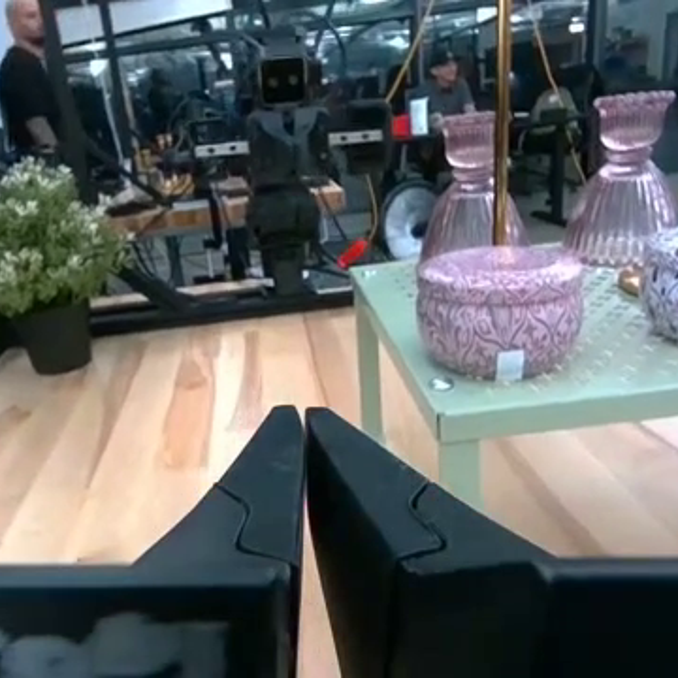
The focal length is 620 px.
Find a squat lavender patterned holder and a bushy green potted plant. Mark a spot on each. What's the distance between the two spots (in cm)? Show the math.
Squat lavender patterned holder: at (498, 292), depth ≈ 21.6 cm
Bushy green potted plant: at (34, 255), depth ≈ 57.2 cm
Difference across the image ≈ 29.6 cm
Depth difference = 57.2 − 21.6 = 35.6 cm
Distance = √(difference across the image² + depth difference²) = √(29.6² + 35.6²) = 46.3 cm
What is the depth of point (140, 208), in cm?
171.9
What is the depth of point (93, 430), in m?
0.531
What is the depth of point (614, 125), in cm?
34.4
